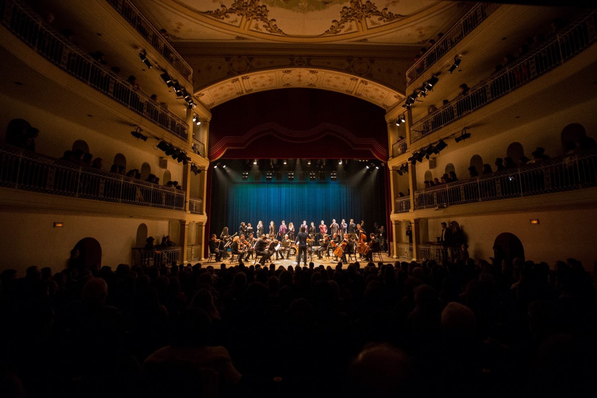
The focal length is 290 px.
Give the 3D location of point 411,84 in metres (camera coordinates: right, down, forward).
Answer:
(5.12, -5.18, 13.23)

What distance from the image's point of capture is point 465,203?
33.5ft

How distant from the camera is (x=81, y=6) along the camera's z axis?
8.36 metres

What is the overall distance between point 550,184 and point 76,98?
42.1 feet

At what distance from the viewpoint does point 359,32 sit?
13250 mm

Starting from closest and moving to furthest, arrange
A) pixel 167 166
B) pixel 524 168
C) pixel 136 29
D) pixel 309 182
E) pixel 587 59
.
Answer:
1. pixel 587 59
2. pixel 524 168
3. pixel 136 29
4. pixel 167 166
5. pixel 309 182

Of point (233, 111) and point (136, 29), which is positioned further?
point (233, 111)

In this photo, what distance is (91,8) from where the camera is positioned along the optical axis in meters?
8.48

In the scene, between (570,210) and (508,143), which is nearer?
(570,210)

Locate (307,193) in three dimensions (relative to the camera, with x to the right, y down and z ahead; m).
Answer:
(0.64, -0.43, 21.89)

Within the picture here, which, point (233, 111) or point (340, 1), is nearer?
point (340, 1)

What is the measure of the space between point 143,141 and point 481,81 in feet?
41.3

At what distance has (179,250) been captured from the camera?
12.9 m

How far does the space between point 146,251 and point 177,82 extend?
659cm

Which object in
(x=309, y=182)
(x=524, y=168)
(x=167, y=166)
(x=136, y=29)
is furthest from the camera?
(x=309, y=182)

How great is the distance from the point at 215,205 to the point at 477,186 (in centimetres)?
1530

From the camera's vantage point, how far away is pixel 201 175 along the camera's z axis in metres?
15.3

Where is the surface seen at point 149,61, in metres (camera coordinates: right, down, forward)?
(-5.24, -4.80, 10.24)

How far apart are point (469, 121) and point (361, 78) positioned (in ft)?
19.0

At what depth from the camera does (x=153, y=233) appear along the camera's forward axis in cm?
1302

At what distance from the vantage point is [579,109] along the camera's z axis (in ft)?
28.0

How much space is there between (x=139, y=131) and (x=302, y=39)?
8501 mm

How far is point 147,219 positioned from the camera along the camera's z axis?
1257 cm
